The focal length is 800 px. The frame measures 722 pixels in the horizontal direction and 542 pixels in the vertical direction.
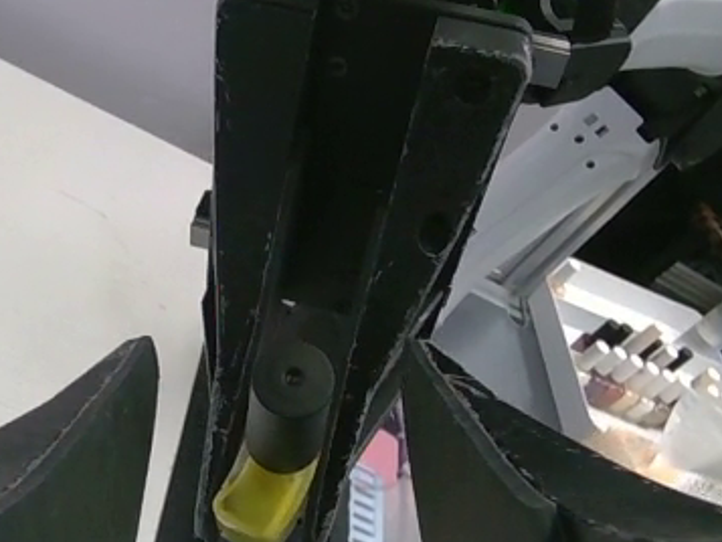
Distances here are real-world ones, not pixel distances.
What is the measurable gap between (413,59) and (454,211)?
1.36 inches

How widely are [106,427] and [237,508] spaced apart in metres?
0.068

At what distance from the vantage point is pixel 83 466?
8.9 cm

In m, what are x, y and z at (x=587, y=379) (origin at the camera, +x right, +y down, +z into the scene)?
(0.222, 0.107, 0.808)

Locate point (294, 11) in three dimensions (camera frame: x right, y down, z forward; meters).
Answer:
(-0.014, -0.055, 0.166)

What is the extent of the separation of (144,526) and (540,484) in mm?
463

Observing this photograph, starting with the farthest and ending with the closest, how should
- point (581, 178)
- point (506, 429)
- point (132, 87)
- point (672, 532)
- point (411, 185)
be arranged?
point (132, 87) → point (581, 178) → point (411, 185) → point (506, 429) → point (672, 532)

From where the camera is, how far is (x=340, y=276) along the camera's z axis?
19.0 centimetres

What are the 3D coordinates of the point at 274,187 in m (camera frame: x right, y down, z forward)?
(-0.020, -0.019, 0.178)

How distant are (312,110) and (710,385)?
77.3 centimetres

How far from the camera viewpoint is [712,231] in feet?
5.708

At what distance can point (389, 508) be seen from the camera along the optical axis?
2.038 feet

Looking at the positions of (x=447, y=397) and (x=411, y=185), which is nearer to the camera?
(x=447, y=397)

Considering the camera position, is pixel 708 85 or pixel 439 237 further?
pixel 708 85

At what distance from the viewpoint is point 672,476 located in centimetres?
70.9

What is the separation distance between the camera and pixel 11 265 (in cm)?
56.5

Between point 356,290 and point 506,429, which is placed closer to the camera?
point 506,429

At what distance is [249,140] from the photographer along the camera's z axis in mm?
175

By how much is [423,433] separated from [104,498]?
4.7 centimetres

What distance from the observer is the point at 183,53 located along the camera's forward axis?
76.1cm

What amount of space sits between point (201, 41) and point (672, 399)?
23.29 inches

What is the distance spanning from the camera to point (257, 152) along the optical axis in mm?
175

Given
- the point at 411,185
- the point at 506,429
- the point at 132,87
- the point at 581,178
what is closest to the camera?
the point at 506,429
